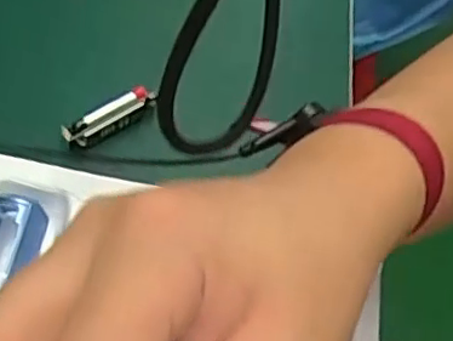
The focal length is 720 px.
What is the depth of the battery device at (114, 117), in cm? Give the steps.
Edges: (66, 142), (155, 94)
Physical span ≈ 6.5 cm
Apparent span = √((155 − 66)² + (142 − 94)²) = 101 px
Depth = focal length × physical span / apparent span = 720 × 6.5 / 101 = 46.3 cm
